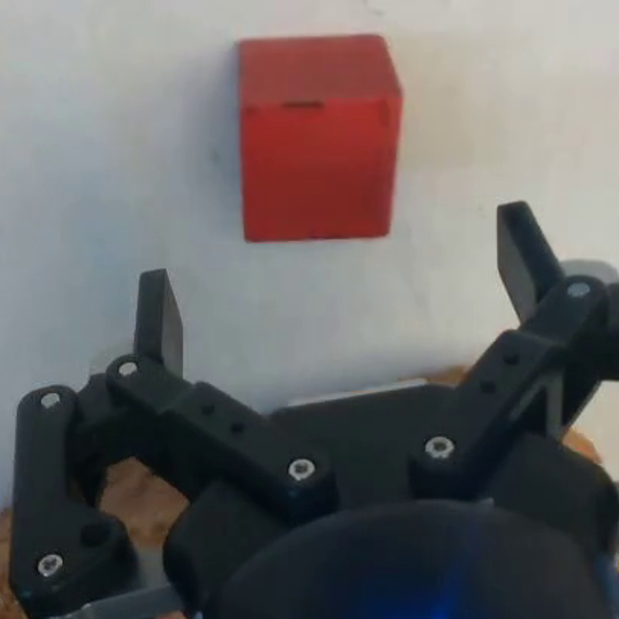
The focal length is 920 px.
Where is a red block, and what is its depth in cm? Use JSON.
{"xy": [319, 98], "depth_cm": 27.4}
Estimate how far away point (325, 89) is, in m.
0.279
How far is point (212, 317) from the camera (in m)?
0.392
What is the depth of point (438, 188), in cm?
35.0
